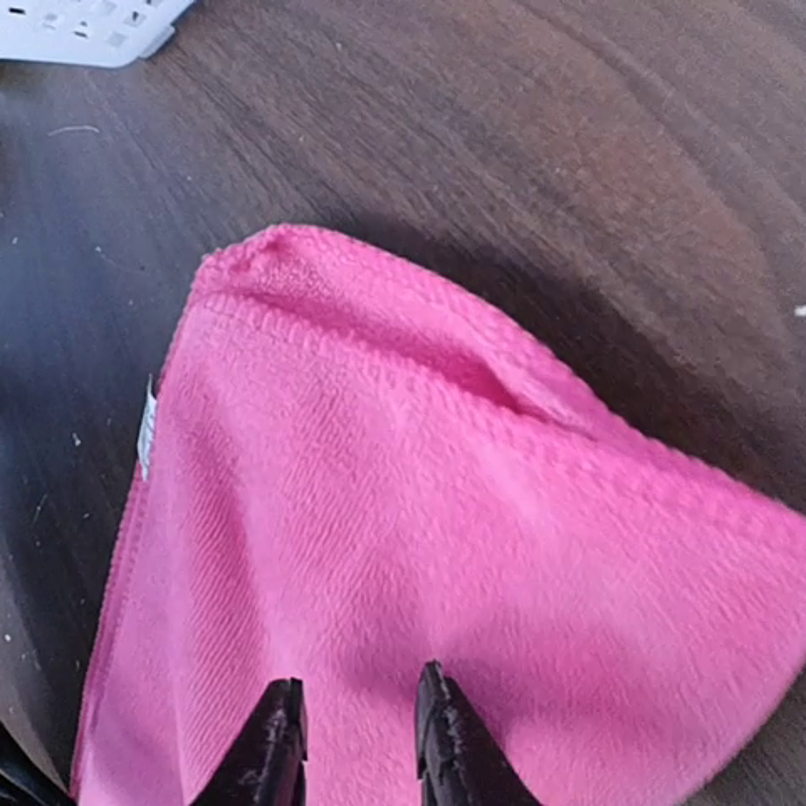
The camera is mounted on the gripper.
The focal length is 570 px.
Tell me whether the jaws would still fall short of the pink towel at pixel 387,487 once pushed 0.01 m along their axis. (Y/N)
Y
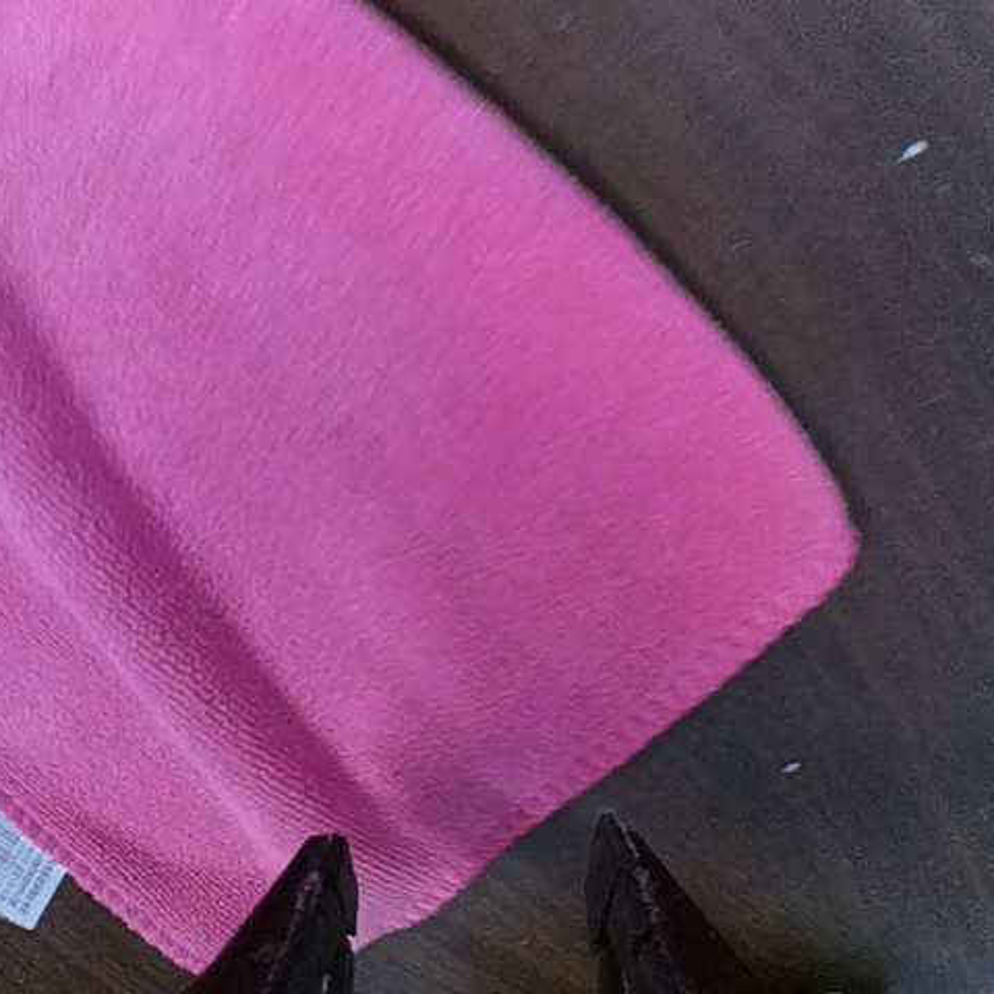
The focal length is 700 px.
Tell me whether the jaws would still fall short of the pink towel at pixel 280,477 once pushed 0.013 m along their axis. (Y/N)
Y
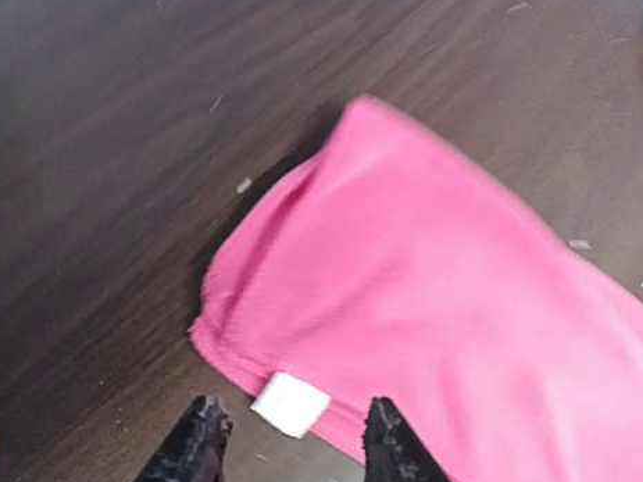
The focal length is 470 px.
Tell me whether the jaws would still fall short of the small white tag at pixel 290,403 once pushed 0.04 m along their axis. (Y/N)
Y
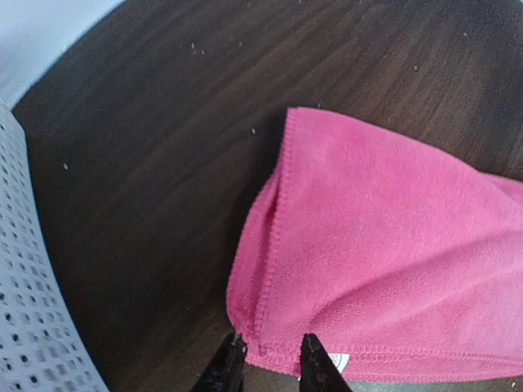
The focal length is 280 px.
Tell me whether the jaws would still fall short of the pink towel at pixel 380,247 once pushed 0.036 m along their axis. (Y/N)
Y
